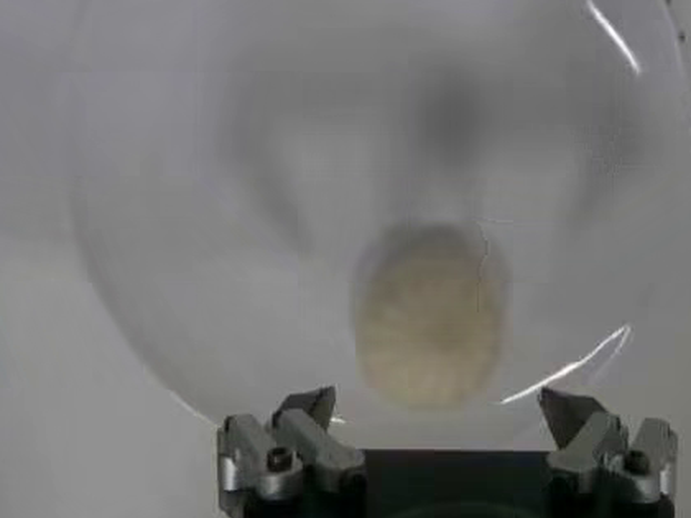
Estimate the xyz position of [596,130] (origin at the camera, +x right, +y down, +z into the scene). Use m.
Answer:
(0.141, -0.072, 0.289)

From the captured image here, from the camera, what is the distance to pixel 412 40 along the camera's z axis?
281 mm

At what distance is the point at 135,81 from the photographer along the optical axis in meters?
0.28

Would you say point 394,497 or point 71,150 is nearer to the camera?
point 394,497

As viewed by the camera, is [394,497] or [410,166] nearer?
[394,497]

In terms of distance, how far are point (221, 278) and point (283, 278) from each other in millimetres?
33

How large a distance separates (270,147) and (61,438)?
194 millimetres

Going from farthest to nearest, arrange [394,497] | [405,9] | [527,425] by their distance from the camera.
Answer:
1. [527,425]
2. [405,9]
3. [394,497]

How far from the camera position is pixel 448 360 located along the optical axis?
310 mm

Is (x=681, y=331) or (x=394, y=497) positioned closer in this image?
(x=394, y=497)

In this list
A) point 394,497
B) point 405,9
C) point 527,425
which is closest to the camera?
point 394,497

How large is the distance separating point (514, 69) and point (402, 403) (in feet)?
0.65

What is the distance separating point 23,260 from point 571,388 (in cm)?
31.3

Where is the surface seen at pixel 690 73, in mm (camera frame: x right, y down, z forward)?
(198, -107, 288)

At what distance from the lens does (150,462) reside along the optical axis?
0.31m

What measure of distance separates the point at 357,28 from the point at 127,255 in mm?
166

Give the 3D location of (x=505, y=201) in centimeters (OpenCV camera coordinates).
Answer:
(9.1, -3.2, 29.6)

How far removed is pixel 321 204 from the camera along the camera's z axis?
0.963ft

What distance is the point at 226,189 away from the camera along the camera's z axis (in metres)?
0.29

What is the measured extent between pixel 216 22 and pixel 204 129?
0.170ft

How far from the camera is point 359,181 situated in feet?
0.96

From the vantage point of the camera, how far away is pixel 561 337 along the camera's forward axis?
311mm

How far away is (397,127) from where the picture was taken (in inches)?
11.35
